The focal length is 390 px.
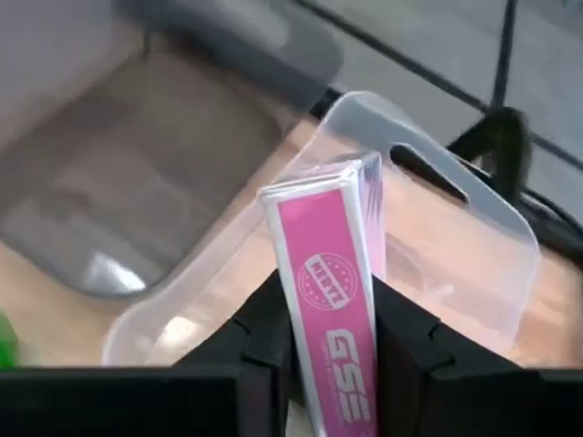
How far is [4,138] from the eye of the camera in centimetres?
22.6

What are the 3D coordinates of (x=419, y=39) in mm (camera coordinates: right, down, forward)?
(608, -851, 1879)

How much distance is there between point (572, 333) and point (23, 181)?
39.6 centimetres

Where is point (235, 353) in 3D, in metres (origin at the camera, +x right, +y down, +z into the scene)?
(-0.009, 0.021, 0.062)

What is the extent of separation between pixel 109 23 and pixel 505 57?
230.9 cm

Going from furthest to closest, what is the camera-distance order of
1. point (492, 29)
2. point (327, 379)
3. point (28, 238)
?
point (492, 29), point (28, 238), point (327, 379)

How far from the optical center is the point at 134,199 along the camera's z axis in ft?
0.78

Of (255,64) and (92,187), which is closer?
(92,187)

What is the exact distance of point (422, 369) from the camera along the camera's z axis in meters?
0.06

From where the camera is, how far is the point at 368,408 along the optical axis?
0.258 feet

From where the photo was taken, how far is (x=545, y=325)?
11.86 inches

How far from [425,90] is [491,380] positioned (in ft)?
6.13

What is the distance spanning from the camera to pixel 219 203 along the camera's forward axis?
0.26m

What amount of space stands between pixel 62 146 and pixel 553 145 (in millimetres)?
2179

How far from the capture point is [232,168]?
26.9 centimetres

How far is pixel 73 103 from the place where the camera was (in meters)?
0.25
